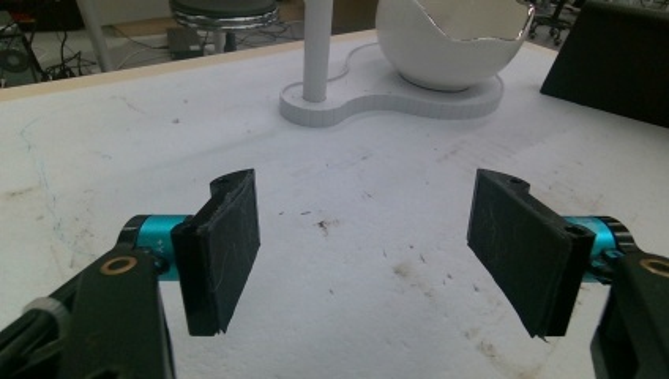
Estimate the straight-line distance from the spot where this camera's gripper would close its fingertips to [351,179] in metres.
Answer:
0.12

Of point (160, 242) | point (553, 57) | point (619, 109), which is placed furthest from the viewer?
point (553, 57)

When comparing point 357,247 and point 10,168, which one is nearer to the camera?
point 357,247

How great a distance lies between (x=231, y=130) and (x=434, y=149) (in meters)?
0.16

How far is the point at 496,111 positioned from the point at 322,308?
0.28m

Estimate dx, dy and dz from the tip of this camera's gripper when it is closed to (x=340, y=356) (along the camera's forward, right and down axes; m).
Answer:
(0.031, -0.007, 0.063)

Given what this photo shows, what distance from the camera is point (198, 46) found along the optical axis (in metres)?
1.93

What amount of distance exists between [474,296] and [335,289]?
71 millimetres

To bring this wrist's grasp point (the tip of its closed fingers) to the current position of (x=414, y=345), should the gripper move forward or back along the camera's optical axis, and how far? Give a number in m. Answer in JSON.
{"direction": "forward", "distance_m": 0.038}

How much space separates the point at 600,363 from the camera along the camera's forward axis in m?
0.07

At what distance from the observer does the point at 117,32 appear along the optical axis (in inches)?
80.11

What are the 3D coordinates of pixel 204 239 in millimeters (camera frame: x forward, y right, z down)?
(74, -28, 11)

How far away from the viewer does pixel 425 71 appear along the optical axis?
30.4 centimetres

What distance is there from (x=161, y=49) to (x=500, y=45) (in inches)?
85.21

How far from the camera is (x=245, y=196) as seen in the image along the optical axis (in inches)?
3.85

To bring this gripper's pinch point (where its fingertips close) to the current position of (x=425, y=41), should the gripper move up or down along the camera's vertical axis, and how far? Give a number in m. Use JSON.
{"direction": "up", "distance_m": 0.129}

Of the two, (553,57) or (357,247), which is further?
(553,57)

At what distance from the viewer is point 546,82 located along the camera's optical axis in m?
0.38

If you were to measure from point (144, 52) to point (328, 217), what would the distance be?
216.8 centimetres

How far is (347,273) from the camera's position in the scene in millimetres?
176

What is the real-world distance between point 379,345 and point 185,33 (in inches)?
90.01

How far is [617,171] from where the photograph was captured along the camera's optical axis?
0.28 m

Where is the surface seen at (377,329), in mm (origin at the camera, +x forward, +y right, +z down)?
(155, 20, 63)

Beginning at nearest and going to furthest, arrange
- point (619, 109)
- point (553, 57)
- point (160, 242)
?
point (160, 242) < point (619, 109) < point (553, 57)

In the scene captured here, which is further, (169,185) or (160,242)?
(169,185)

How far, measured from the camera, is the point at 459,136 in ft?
0.97

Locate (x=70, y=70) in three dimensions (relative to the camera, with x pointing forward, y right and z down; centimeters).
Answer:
(155.4, -121.1, -54.6)
